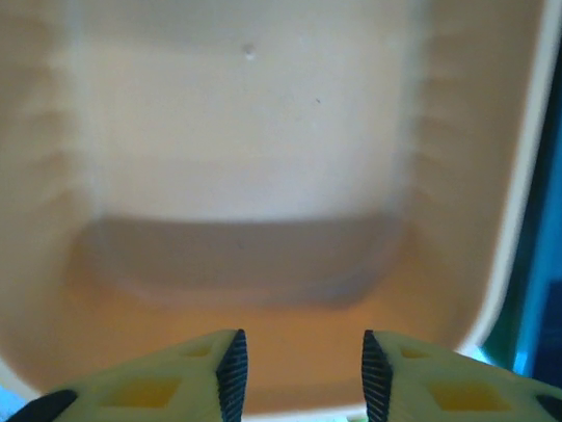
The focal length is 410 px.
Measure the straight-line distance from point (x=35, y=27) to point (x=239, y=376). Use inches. 5.4
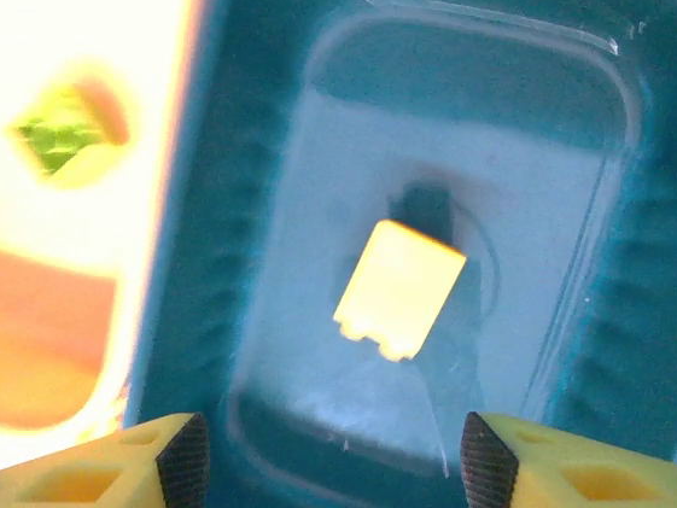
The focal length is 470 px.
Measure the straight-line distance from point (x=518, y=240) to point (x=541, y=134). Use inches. 1.6
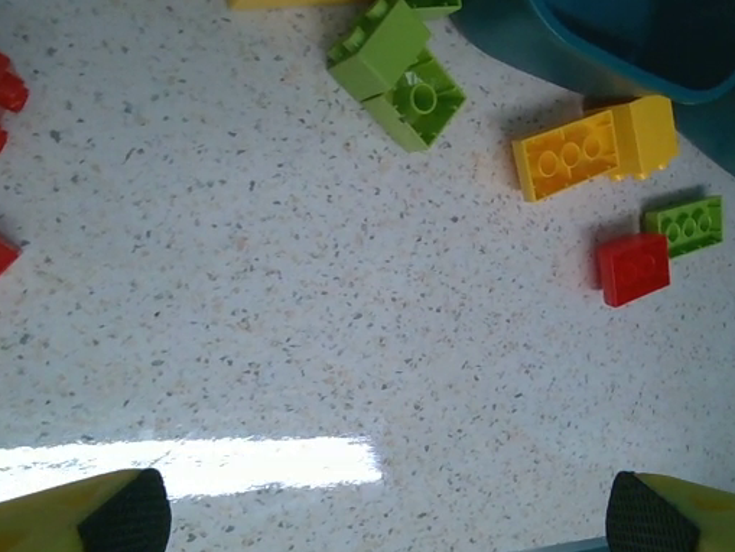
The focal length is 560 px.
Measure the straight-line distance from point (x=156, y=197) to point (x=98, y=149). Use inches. 1.0
